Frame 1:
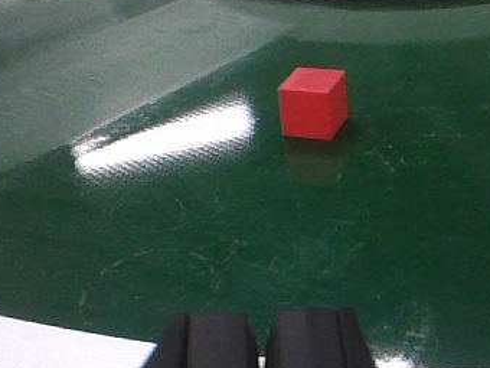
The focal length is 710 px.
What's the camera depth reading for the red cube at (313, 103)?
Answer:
45.2 centimeters
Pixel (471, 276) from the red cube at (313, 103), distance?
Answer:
16.5 centimeters
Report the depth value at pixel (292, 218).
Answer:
39.0 centimeters
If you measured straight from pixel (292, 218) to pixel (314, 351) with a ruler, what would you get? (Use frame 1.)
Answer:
28.9 centimeters
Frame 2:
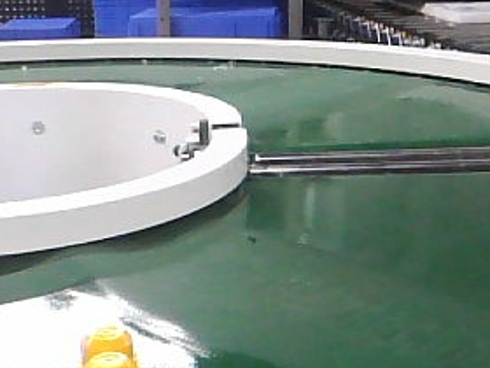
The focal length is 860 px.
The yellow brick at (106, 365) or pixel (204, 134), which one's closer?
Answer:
the yellow brick at (106, 365)
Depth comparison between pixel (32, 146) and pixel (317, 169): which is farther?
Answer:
pixel (32, 146)
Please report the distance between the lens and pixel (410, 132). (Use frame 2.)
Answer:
111.5 centimeters
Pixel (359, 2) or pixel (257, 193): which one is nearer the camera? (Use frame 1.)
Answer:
pixel (257, 193)
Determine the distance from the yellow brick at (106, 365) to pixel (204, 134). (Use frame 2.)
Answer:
63.9 centimeters
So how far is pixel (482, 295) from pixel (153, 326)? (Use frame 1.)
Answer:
15.0 centimeters
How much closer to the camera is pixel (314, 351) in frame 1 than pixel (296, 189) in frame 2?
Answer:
77.3 centimeters
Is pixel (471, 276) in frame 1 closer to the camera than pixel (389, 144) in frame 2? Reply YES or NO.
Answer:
YES
